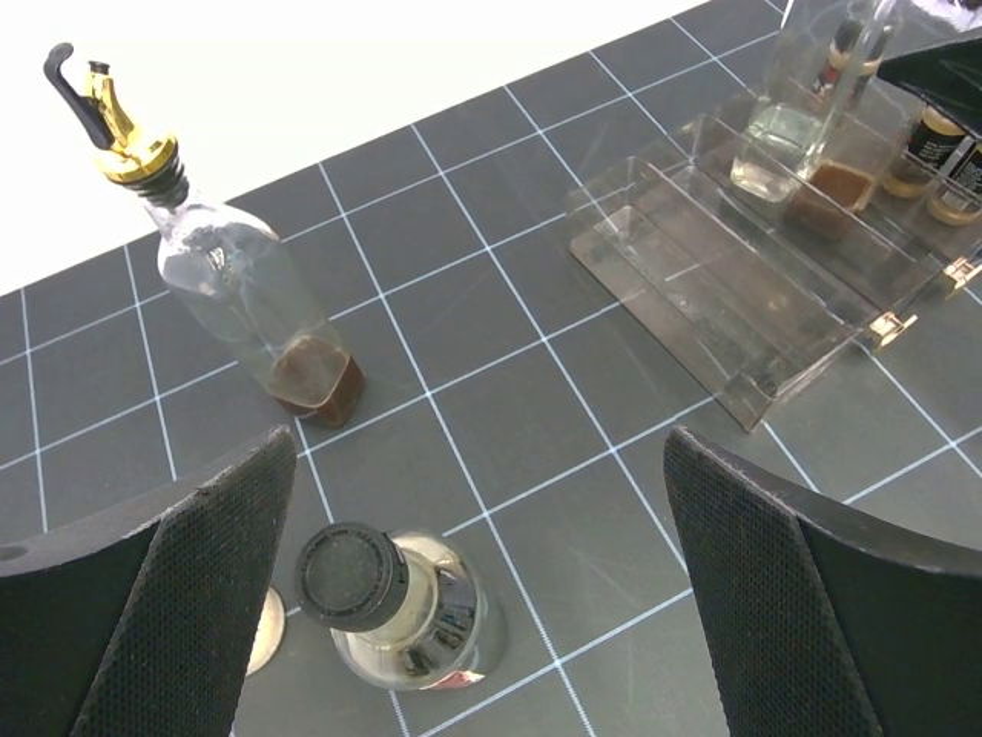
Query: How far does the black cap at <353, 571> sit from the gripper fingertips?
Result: Distance from the claw tips to the black cap at <353, 571> is estimated at 0.062 m.
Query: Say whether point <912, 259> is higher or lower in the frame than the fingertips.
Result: Point <912, 259> is higher in the frame.
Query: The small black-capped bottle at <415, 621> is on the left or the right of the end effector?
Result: The small black-capped bottle at <415, 621> lies to the gripper's left.
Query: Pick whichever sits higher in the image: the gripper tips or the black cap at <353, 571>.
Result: The gripper tips are higher in the image.
